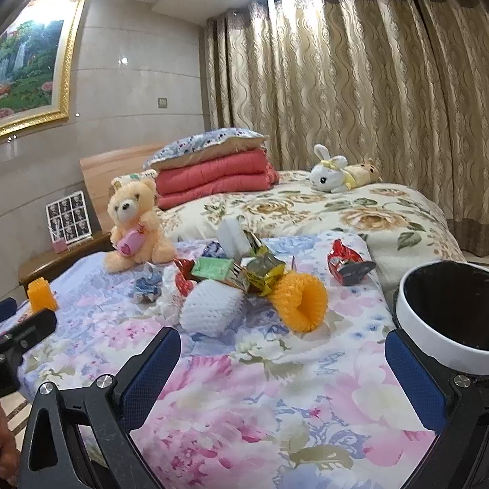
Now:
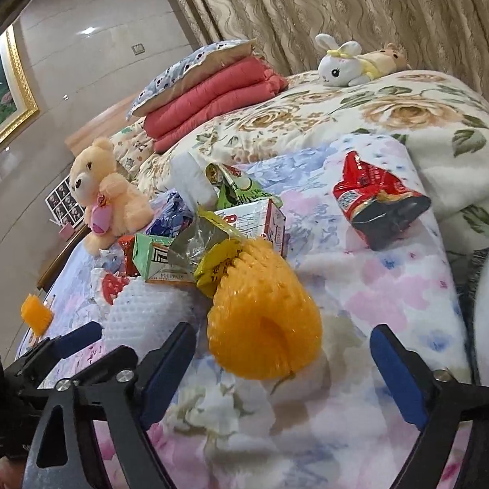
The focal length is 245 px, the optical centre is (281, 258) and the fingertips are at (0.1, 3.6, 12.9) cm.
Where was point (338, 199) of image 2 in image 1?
[329, 260]
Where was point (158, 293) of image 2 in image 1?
[230, 289]
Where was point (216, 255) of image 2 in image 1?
[276, 270]
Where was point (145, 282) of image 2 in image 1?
[219, 282]
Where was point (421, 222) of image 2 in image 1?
[370, 277]
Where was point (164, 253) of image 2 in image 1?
[237, 267]
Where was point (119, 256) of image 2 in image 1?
[166, 271]
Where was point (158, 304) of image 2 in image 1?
[231, 295]
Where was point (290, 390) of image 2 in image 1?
[311, 336]
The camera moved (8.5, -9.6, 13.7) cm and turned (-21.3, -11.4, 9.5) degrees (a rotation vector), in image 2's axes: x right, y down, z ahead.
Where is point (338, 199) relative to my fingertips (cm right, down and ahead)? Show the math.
In image 1: (329, 260)
Lens distortion: too large to triangulate
Estimated depth ~ 16.9 cm
Right of the camera ~ 4.1 cm
Down from the camera ~ -4.3 cm
From the fingertips = (right, down, depth) - fingertips = (4.1, -4.3, 16.9) - (0.1, 3.6, 12.9) = (4.0, -7.9, 4.0) cm
If I closed now, would that point be between the fingertips? no
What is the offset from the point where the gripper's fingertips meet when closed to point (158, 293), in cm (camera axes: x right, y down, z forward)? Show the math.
In image 1: (230, 289)
Lens distortion: too large to triangulate
Estimated depth ~ 16.2 cm
Right of the camera ~ -9.0 cm
Down from the camera ~ 2.6 cm
From the fingertips = (right, down, depth) - fingertips = (-9.0, 2.6, 16.2) - (0.1, 3.6, 12.9) = (-9.1, -1.0, 3.3) cm
If I closed now, would that point be between the fingertips? no
